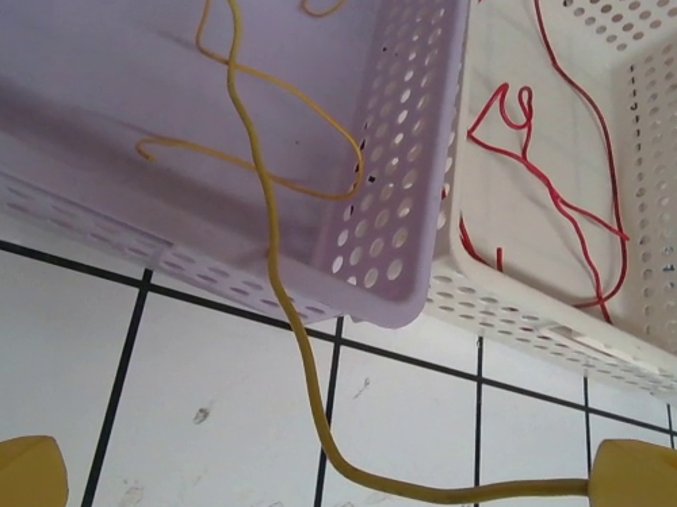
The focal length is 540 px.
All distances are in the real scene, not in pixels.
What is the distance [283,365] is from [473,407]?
123 mm

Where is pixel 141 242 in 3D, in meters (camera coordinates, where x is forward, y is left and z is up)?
(0.197, 0.073, 0.004)

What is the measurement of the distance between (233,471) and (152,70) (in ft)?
0.627

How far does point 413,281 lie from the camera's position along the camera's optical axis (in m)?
0.203

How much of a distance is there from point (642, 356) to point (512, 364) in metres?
0.081

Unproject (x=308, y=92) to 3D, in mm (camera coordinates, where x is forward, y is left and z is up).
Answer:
(306, 17, 91)

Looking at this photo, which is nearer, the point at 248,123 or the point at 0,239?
the point at 0,239

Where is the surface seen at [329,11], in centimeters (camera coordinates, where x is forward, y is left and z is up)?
(33.4, 0.6, 15.0)

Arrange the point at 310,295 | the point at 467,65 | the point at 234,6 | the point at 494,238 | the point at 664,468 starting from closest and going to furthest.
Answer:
the point at 664,468
the point at 310,295
the point at 467,65
the point at 234,6
the point at 494,238

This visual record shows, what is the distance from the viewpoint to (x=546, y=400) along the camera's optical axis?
1.126ft

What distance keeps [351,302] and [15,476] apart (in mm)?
121

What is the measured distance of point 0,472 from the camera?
0.074 meters

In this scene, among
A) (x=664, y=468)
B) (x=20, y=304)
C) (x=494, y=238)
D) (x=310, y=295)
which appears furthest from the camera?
(x=494, y=238)

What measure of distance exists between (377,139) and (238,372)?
0.136 metres

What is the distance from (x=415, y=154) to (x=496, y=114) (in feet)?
0.582

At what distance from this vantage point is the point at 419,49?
0.938ft

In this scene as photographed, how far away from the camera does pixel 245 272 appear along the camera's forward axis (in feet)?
0.557

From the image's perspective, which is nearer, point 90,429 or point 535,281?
point 90,429

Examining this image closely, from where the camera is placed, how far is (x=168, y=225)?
156 mm

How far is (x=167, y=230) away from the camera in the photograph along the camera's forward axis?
15.5 centimetres

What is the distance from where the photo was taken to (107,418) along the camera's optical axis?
206 millimetres

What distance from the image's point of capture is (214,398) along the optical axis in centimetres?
23.1
